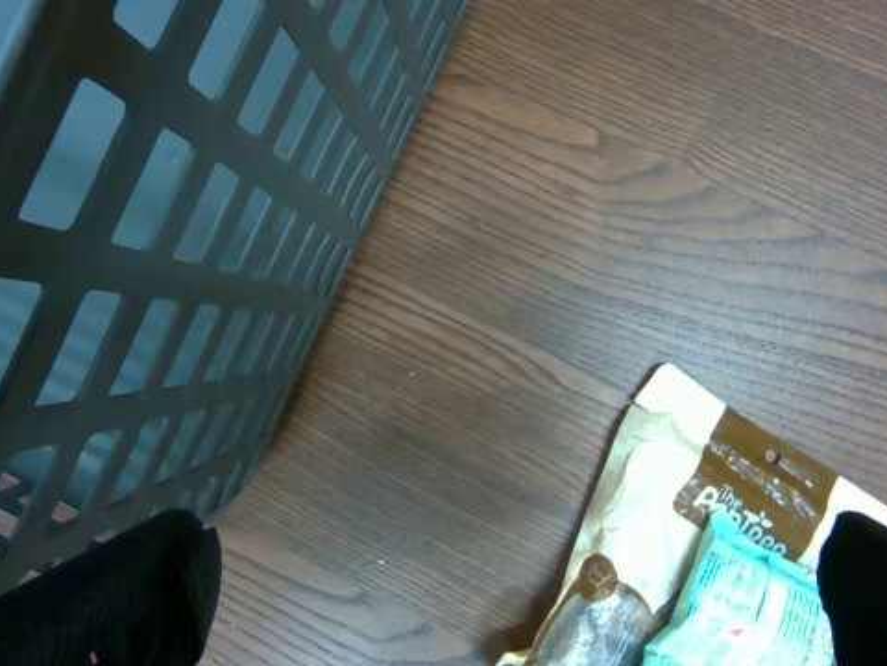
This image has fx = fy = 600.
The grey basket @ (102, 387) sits 0.117 m from the gripper's fingertips.
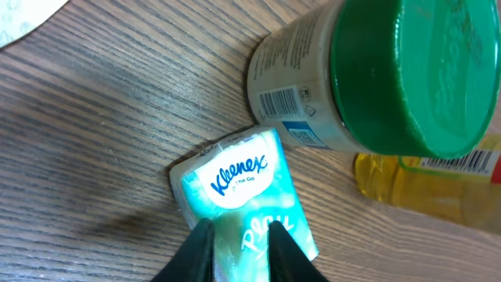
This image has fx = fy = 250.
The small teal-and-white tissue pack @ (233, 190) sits 0.018 m from the gripper's fingertips.
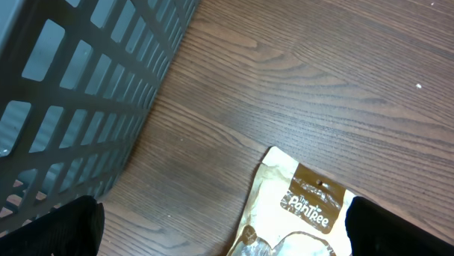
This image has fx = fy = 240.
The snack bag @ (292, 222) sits 0.244 m from the gripper's fingertips.
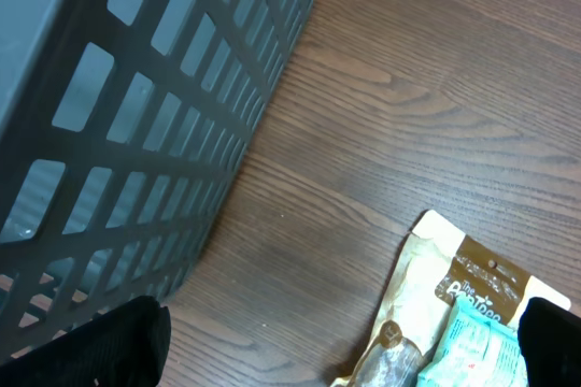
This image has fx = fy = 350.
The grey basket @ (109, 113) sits 0.105 m from the gripper's fingertips.
